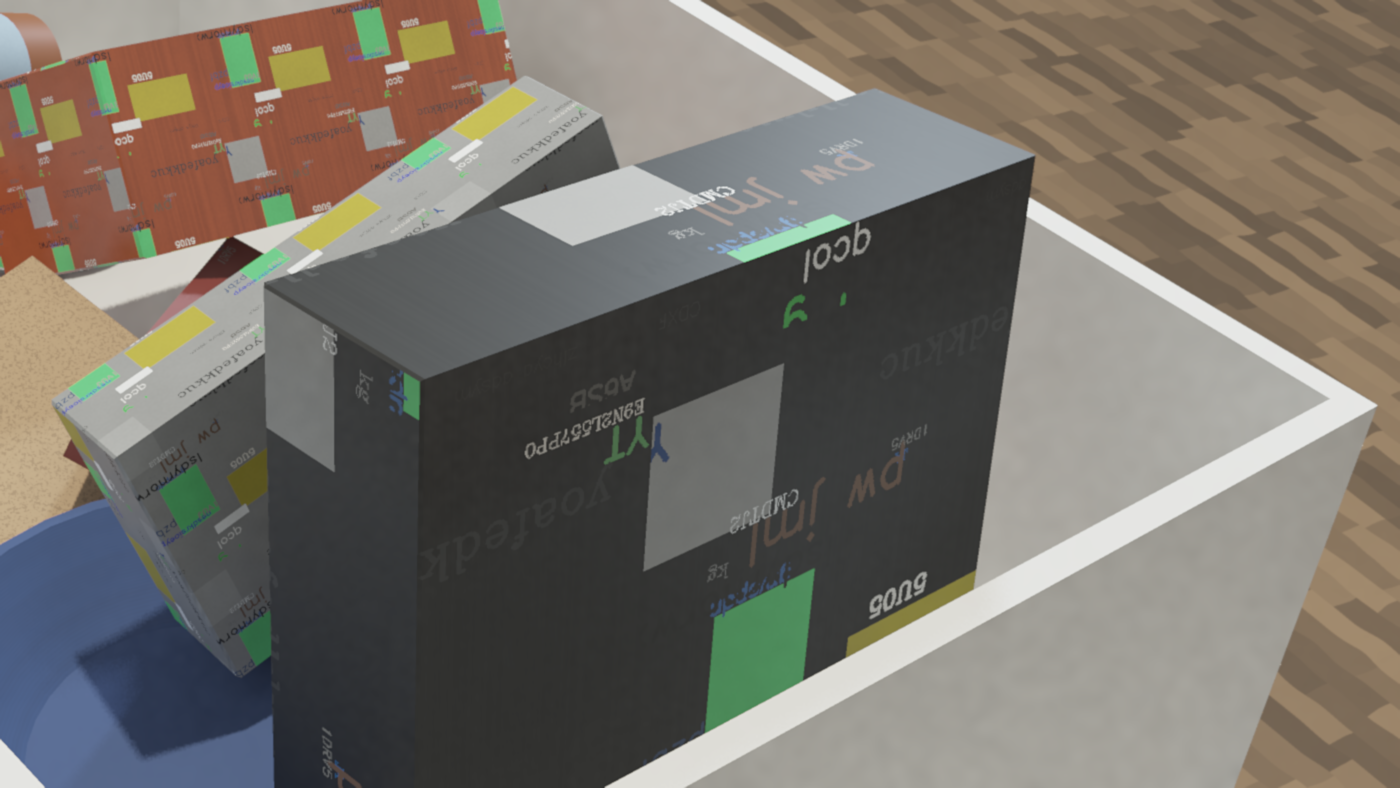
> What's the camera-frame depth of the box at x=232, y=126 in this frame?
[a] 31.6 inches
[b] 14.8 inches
[a] 31.6 inches
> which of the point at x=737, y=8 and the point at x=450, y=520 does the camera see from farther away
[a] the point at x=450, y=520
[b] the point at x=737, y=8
[b] the point at x=737, y=8
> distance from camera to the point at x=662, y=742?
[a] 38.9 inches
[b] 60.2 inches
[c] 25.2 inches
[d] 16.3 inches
[c] 25.2 inches
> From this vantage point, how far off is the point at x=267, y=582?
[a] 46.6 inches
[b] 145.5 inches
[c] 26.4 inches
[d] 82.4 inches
[c] 26.4 inches
